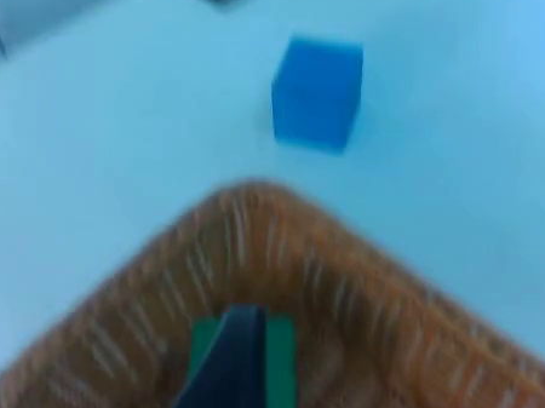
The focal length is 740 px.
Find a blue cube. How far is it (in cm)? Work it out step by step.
Position in the image: (317, 84)
Opposite edges: (310, 146), (322, 42)
Span in the image = sqrt((322 - 310)**2 + (146 - 42)**2) = 105 px
Real span ~ 7.0 cm
Depth = focal length * real span / span in the image = 740 * 7.0 / 105 = 49.3 cm
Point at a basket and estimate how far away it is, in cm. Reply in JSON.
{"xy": [393, 356], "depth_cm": 38.1}
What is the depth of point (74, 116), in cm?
54.5
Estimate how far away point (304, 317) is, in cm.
41.3
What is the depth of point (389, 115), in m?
0.523
